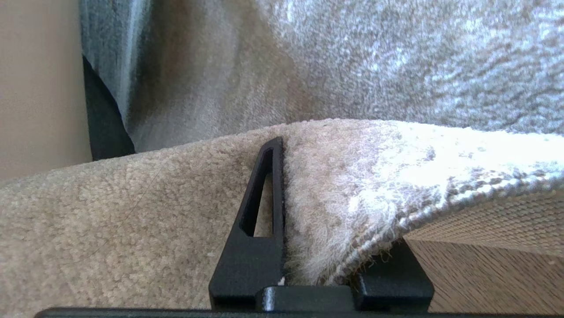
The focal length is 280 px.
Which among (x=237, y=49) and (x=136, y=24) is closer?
(x=237, y=49)

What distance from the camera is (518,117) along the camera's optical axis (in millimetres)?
168

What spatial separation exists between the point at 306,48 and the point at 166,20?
0.962 ft

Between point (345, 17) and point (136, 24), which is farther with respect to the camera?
point (136, 24)

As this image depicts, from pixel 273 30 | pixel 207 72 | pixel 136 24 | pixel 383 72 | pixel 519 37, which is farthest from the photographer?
pixel 136 24

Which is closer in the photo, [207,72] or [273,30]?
[273,30]

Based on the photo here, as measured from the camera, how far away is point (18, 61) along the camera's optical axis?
0.709 ft

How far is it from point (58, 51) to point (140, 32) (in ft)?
1.030

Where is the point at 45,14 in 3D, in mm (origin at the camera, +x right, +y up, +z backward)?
(-183, 111, -214)

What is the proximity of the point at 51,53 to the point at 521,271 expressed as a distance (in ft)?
1.314

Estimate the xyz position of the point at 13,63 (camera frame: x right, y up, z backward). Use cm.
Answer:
(-20.8, 7.4, -21.5)

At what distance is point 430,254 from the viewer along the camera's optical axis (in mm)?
242

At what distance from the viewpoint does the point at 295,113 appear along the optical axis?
11.61 inches

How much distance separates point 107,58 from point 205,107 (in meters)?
0.454

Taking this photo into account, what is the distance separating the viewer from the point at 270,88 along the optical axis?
0.313m

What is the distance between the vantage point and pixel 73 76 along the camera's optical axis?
25.8 cm

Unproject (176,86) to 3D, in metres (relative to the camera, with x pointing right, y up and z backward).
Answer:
(-0.176, 0.121, -0.464)

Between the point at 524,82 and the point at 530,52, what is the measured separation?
0.016 meters

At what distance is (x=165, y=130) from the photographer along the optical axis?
527mm

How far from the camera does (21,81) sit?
0.223 meters

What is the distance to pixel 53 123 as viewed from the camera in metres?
0.256

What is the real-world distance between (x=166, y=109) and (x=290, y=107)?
30.3 cm

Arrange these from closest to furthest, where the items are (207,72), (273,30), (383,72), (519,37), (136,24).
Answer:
1. (519,37)
2. (383,72)
3. (273,30)
4. (207,72)
5. (136,24)
